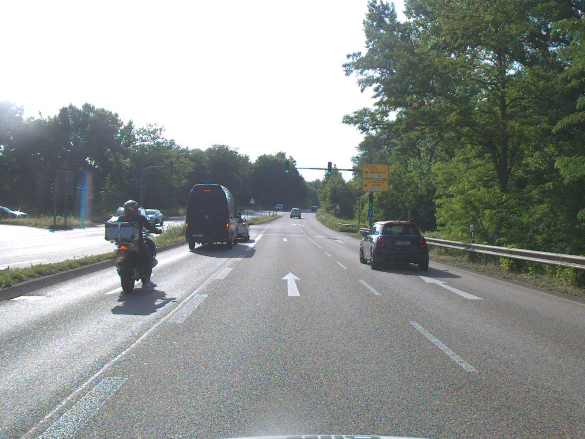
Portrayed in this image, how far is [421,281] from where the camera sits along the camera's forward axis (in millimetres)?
14625

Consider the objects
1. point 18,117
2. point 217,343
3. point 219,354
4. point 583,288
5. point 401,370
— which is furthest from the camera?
point 18,117

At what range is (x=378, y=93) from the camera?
102 feet

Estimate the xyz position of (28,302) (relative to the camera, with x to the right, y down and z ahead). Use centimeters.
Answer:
(-470, 141, 1060)

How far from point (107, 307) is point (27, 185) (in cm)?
7067

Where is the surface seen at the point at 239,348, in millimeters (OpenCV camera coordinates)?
(-625, 1452, 7005)

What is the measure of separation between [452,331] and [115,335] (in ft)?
14.9

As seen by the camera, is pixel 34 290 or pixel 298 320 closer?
pixel 298 320

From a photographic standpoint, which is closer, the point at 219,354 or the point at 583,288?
the point at 219,354

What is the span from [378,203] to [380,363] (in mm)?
71350

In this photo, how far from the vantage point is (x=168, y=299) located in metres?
11.2

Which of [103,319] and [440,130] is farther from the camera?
[440,130]

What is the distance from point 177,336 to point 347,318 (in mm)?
2808

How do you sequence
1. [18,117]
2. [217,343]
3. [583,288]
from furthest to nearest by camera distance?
[18,117] > [583,288] > [217,343]

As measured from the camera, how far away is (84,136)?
78.3m

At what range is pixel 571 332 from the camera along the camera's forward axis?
8.17 meters

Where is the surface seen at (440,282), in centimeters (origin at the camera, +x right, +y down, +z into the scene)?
(362, 146, 1435)

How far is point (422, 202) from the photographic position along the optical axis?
7233 centimetres

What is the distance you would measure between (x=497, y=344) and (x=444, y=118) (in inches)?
747

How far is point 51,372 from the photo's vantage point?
5.87 meters

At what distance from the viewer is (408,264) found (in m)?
16.9

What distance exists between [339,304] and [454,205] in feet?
71.9

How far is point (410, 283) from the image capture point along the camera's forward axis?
14.2 metres
